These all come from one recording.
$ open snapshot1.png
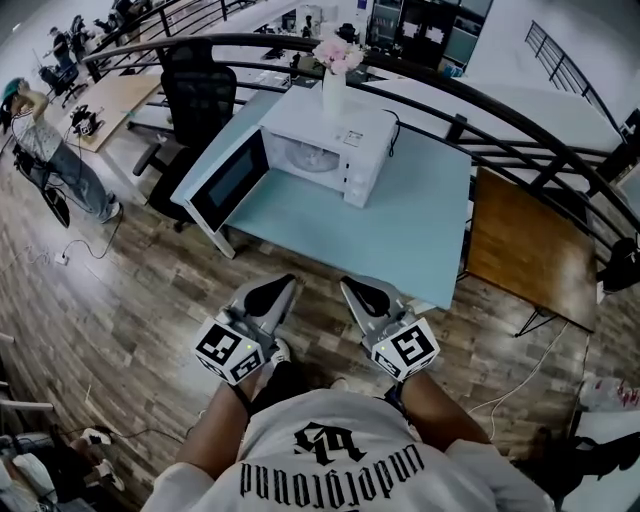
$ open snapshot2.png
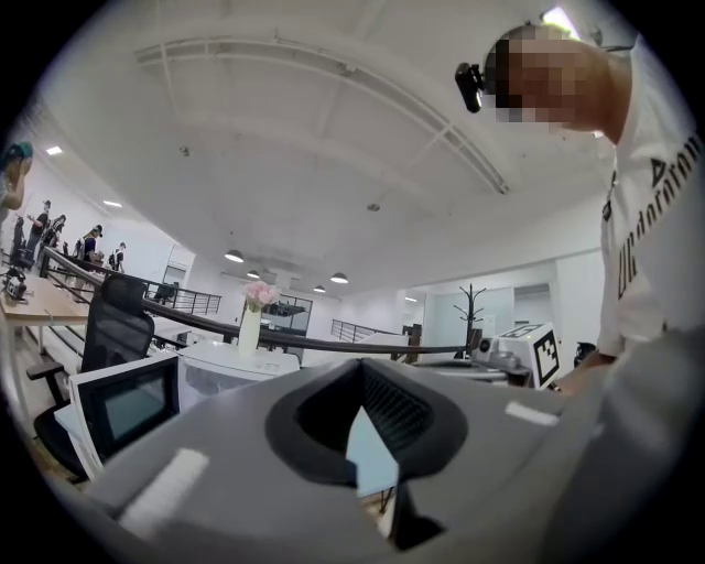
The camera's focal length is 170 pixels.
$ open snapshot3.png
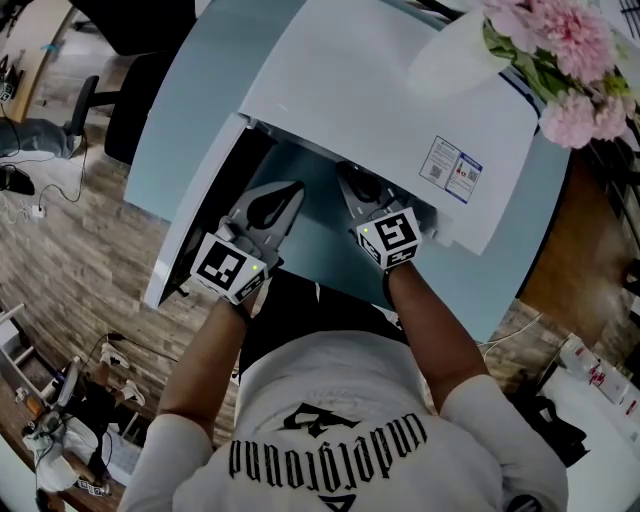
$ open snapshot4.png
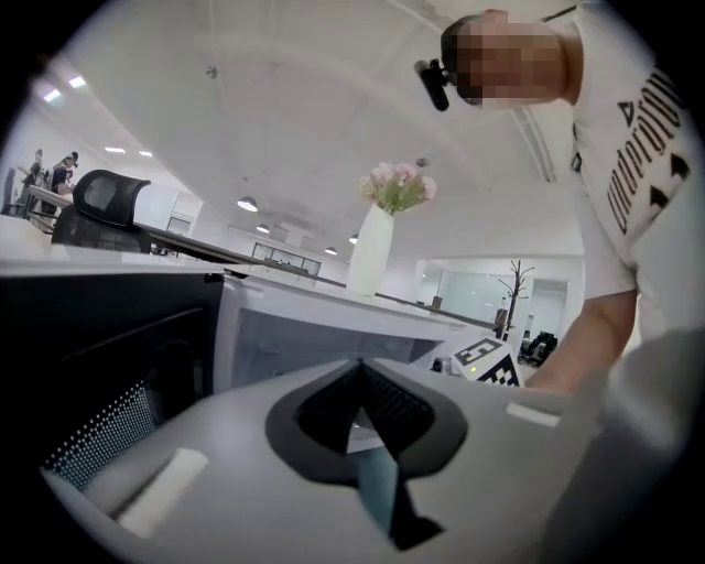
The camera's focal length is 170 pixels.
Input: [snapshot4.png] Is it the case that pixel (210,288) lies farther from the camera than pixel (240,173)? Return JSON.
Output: {"answer": false}
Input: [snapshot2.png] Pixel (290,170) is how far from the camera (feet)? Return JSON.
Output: {"answer_ft": 8.5}
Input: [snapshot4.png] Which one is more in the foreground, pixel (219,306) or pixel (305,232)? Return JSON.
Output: {"answer": "pixel (219,306)"}
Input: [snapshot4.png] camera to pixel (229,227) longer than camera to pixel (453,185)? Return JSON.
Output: {"answer": true}
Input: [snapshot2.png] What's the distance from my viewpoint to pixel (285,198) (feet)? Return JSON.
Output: {"answer_ft": 11.0}
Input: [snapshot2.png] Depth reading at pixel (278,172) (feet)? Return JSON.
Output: {"answer_ft": 8.7}
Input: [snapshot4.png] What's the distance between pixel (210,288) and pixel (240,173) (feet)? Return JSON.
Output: {"answer_ft": 18.4}
